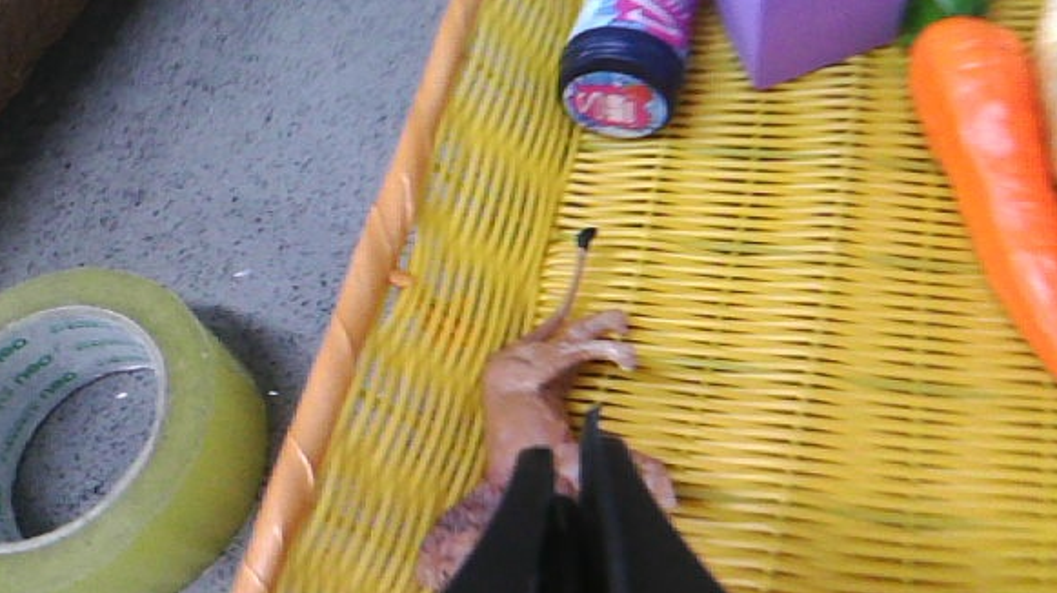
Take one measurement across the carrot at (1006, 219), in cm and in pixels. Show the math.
Real size ≈ 12.6 cm
Edges: (955, 15), (1041, 359)
Apparent size = sqrt((1041 - 955)^2 + (359 - 15)^2) = 355 px
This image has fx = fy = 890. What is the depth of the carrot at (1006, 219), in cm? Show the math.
Depth = focal length * real size / apparent size = 890 * 12.6 / 355 = 31.6 cm
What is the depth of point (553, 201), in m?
0.352
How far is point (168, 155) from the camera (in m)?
0.393
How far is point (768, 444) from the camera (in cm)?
29.7
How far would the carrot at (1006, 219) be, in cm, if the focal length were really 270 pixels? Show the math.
Depth = focal length * real size / apparent size = 270 * 12.6 / 355 = 9.6 cm
